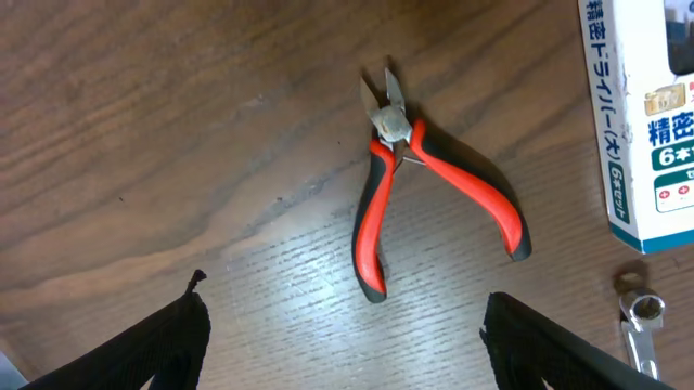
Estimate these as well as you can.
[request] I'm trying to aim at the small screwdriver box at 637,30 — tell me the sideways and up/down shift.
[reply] 10 centimeters right / 7 centimeters up.
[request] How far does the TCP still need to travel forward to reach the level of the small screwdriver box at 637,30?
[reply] 6 centimeters.
